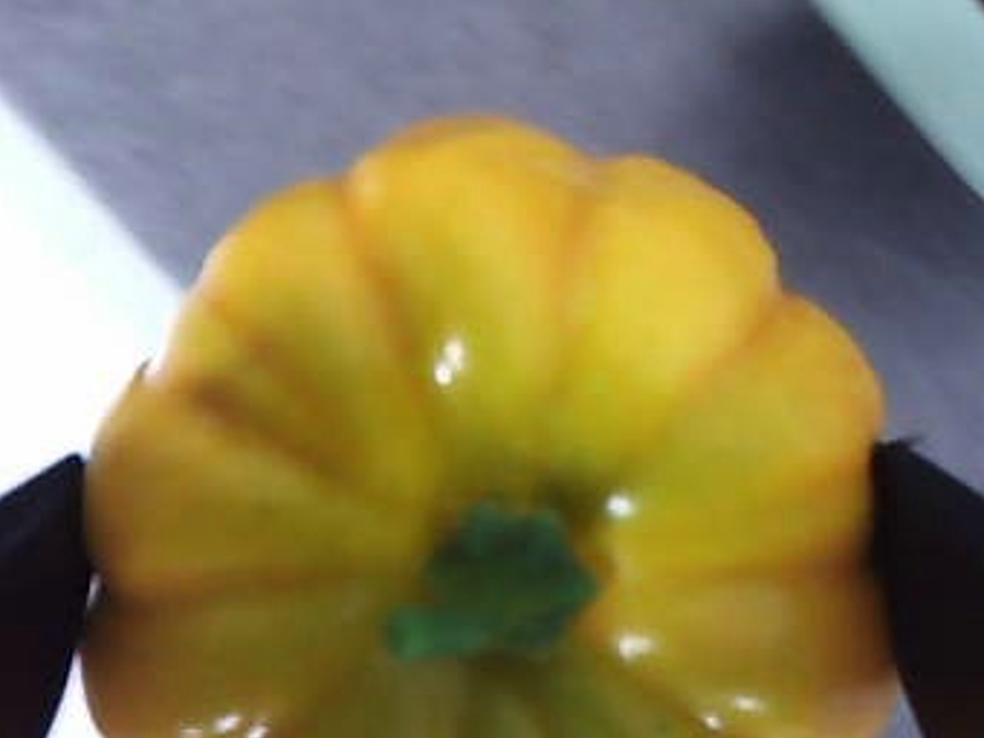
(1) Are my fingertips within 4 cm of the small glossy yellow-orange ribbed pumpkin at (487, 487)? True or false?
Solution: True
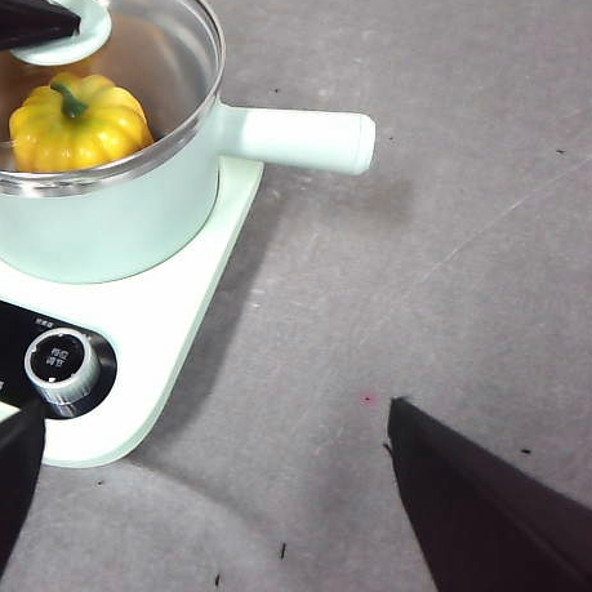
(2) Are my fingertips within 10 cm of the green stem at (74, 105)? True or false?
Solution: False
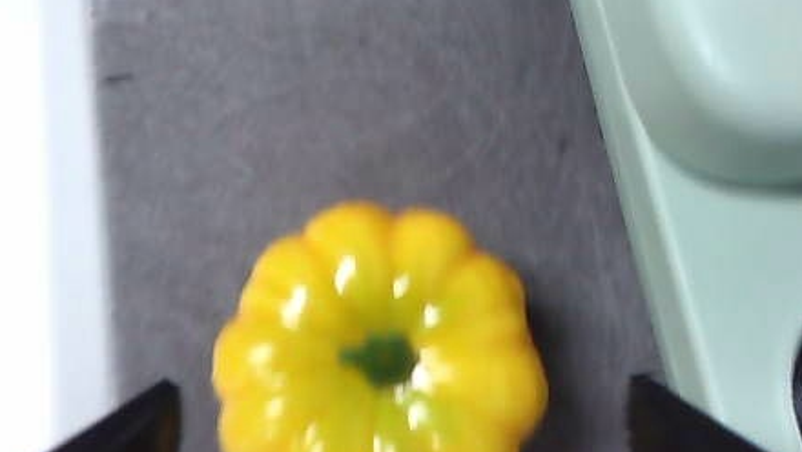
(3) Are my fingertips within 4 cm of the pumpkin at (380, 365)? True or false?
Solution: False
